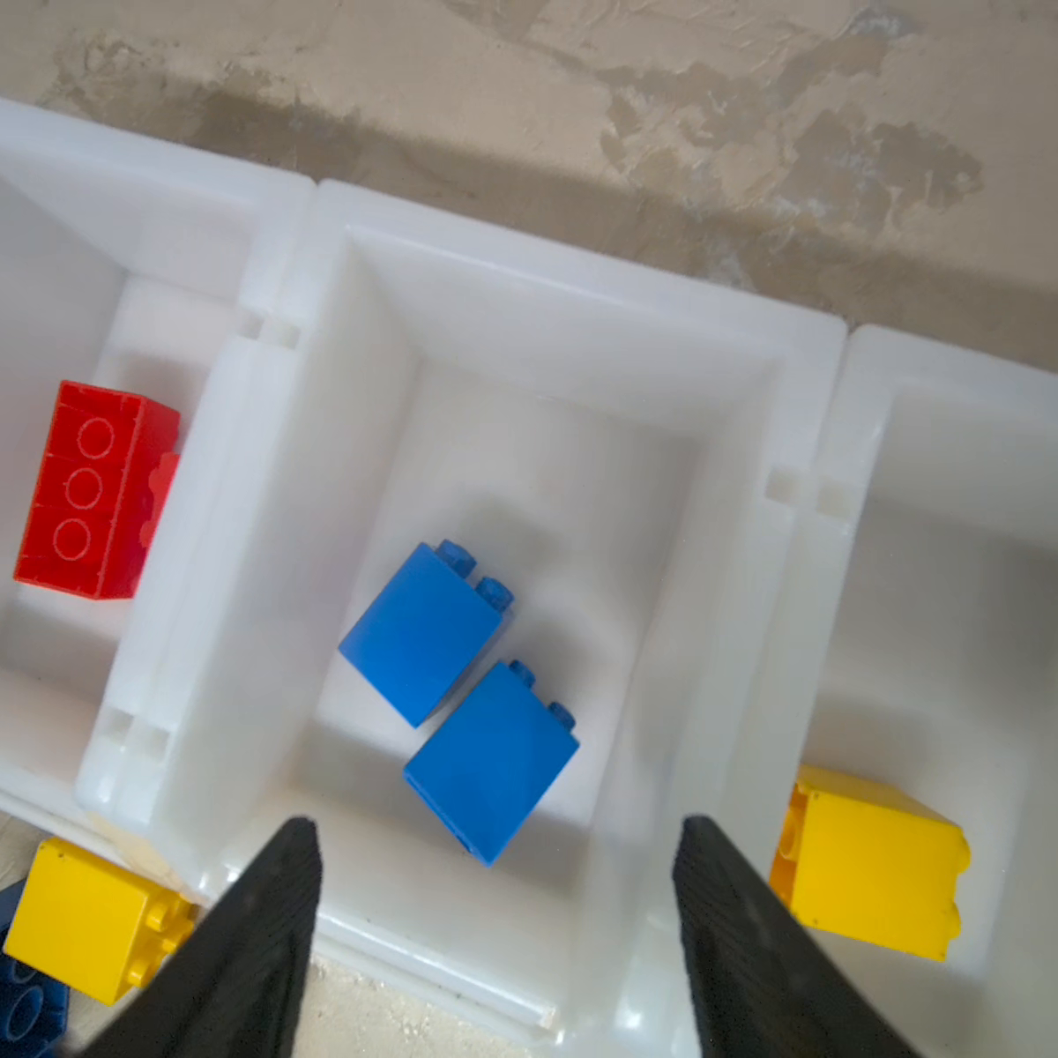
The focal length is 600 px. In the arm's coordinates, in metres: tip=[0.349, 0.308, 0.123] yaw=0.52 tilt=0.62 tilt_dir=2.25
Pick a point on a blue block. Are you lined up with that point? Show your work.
Blue block: pixel (499, 751)
Going straight down, the gripper lands at: (521, 754)
Gap right in the image ≈ -0.006 m
Gap up in the image ≈ 0.001 m
Image right, in the arm's axes = (cos(yaw), sin(yaw)) = (cos(0.52), sin(0.52)) = (0.868, 0.497)
Image up, in the arm's axes = (-sin(yaw), cos(yaw)) = (-0.497, 0.868)
Move = gap right × image right + gap up × image up = -0.006 × (0.868, 0.497) + 0.001 × (-0.497, 0.868) = (-0.006, -0.002) m
Goal = tip + move = (0.349, 0.308) + (-0.006, -0.002) = (0.343, 0.306) m
Length of the move = √((-0.006)² + (-0.002)²) = 0.006 m
Lined up (within 0.02 m)? 0.006 < 0.02, so yes
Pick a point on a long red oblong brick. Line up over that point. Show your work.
Long red oblong brick: pixel (111, 431)
Going straight down, the gripper lands at: (521, 754)
Gap right in the image ≈ -0.137 m
Gap up in the image ≈ 0.093 m
Image right, in the arm's axes = (cos(yaw), sin(yaw)) = (cos(0.52), sin(0.52)) = (0.868, 0.497)
Image up, in the arm's axes = (-sin(yaw), cos(yaw)) = (-0.497, 0.868)
Move = gap right × image right + gap up × image up = -0.137 × (0.868, 0.497) + 0.093 × (-0.497, 0.868) = (-0.165, 0.013) m
Goal = tip + move = (0.349, 0.308) + (-0.165, 0.013) = (0.184, 0.321) m
Length of the move = √((-0.165)² + 0.013²) = 0.166 m
Already lined up (within 0.02 m)? 0.166 ≥ 0.02, so no
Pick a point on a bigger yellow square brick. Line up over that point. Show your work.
Bigger yellow square brick: pixel (99, 923)
Going straight down, the gripper lands at: (521, 754)
Gap right in the image ≈ -0.126 m
Gap up in the image ≈ -0.048 m
Image right, in the arm's axes = (cos(yaw), sin(yaw)) = (cos(0.52), sin(0.52)) = (0.868, 0.497)
Image up, in the arm's axes = (-sin(yaw), cos(yaw)) = (-0.497, 0.868)
Move = gap right × image right + gap up × image up = -0.126 × (0.868, 0.497) + (-0.048) × (-0.497, 0.868) = (-0.086, -0.104) m
Goal = tip + move = (0.349, 0.308) + (-0.086, -0.104) = (0.263, 0.204) m
Length of the move = √((-0.086)² + (-0.104)²) = 0.135 m
Already lined up (within 0.02 m)? 0.135 ≥ 0.02, so no
